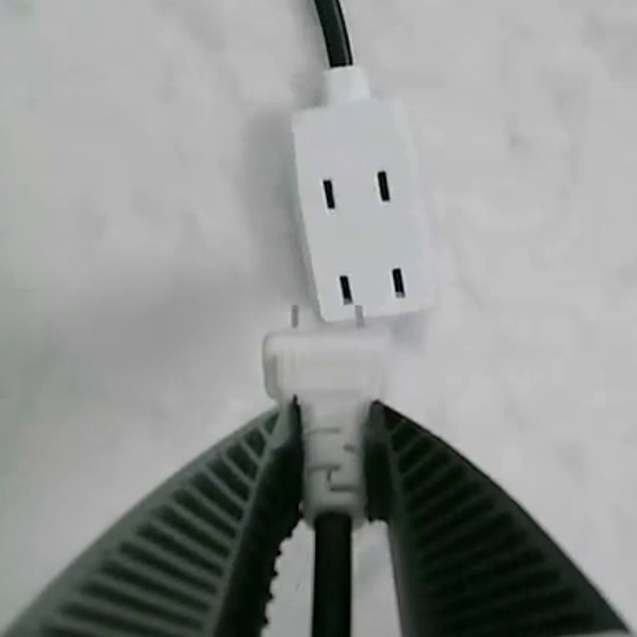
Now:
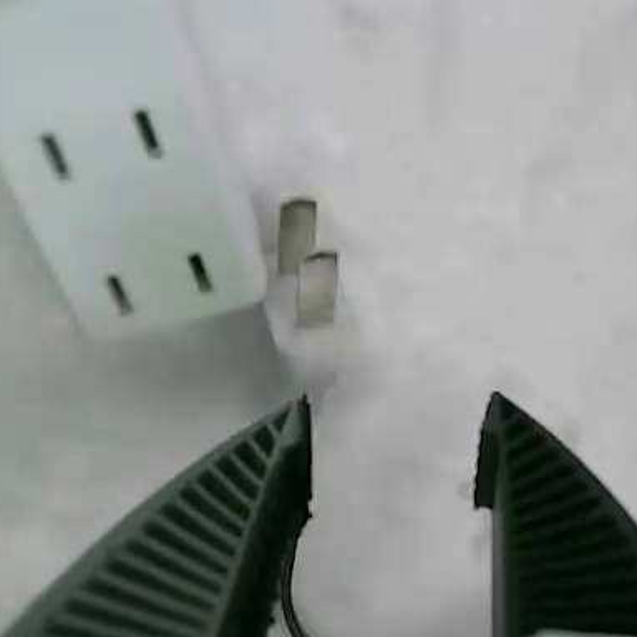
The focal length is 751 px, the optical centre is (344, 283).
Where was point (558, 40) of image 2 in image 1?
[630, 160]
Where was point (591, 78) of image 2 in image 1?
out of view
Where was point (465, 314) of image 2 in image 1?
[533, 360]
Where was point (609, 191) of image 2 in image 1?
out of view
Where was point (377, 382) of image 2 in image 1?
[454, 403]
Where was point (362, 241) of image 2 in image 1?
[469, 275]
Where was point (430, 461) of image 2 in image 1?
hidden
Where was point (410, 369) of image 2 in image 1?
[482, 398]
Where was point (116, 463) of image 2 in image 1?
[245, 413]
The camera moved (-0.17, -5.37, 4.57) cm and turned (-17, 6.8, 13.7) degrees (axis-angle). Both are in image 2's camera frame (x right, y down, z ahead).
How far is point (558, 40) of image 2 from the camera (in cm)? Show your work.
Same point in image 1: (630, 160)
Lens distortion: small
Without the rotation = (630, 160) rotated by (17, -6.8, -13.7) degrees = (491, -138)
Disparity in y = -138 - 40 = -178 px
Pixels from centre = -138 - 283 = -421 px
Depth = (focal length * move down - pixels from centre * move ahead) / disparity = (751 * (-5.37) - (-421) * 4.57) / (-178) = (-4032.87 - (-1923.97)) / (-178) = -2108.9 / (-178) = 11.8 cm
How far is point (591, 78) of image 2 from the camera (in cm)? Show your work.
Same point in image 1: out of view, so can't triangulate
Depth by eye: about 12.4 cm
